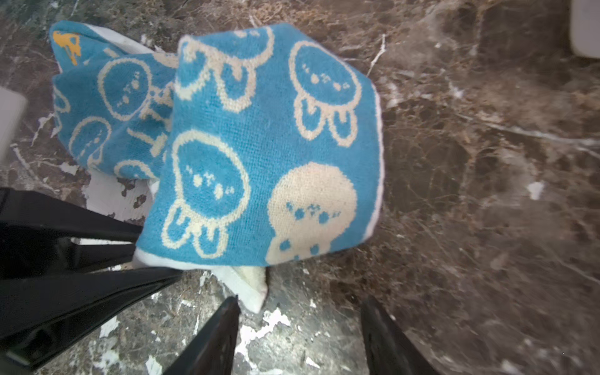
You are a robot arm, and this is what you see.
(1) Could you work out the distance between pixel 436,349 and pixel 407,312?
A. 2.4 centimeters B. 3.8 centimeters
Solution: A
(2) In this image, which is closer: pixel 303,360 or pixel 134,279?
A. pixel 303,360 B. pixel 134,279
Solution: B
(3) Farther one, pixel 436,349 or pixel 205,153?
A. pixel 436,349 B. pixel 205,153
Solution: A
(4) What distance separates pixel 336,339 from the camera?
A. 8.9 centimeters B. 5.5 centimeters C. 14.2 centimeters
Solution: C
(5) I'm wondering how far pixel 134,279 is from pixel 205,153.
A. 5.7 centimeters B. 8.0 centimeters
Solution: B
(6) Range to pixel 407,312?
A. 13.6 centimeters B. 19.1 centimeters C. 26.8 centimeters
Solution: A
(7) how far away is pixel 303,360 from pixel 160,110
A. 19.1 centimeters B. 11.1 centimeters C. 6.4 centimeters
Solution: A
